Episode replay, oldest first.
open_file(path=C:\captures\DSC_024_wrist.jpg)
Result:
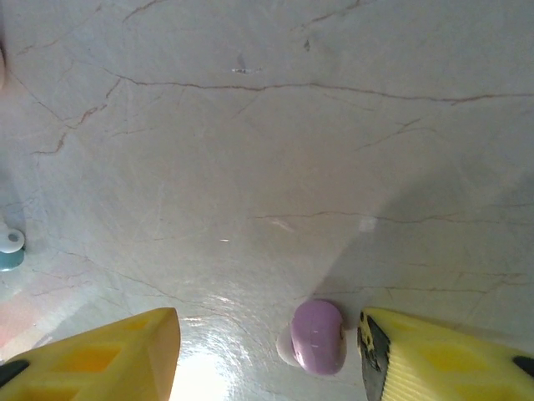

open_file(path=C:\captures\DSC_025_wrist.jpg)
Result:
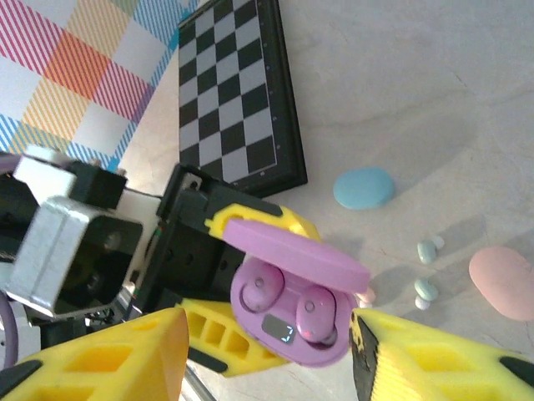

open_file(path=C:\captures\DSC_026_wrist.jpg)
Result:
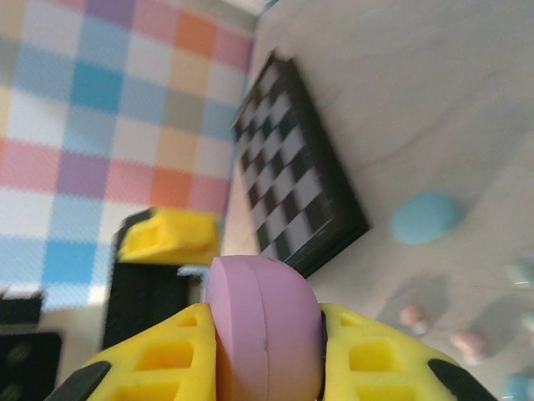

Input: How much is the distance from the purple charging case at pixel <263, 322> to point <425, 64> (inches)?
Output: 14.1 in.
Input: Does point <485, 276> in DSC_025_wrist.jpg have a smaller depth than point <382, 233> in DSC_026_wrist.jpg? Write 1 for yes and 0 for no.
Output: 1
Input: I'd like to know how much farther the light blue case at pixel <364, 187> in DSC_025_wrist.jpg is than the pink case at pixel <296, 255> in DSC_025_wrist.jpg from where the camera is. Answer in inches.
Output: 8.7 in.
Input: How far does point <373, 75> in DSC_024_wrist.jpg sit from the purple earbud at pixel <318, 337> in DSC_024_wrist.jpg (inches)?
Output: 2.6 in.
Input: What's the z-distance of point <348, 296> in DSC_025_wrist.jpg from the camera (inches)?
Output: 5.2 in.
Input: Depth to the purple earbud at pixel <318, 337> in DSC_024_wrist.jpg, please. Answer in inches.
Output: 3.5 in.
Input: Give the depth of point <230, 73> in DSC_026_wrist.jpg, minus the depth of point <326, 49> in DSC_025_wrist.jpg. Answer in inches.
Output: 13.4 in.
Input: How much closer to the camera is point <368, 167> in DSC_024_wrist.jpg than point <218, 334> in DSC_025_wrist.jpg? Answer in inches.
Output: 3.4 in.
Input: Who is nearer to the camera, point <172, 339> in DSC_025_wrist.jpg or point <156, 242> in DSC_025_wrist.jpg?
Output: Point <172, 339> in DSC_025_wrist.jpg.
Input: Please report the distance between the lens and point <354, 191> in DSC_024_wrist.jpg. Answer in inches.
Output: 3.0 in.
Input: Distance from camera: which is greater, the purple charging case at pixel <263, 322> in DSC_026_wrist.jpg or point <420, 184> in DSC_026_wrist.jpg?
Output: Point <420, 184> in DSC_026_wrist.jpg.
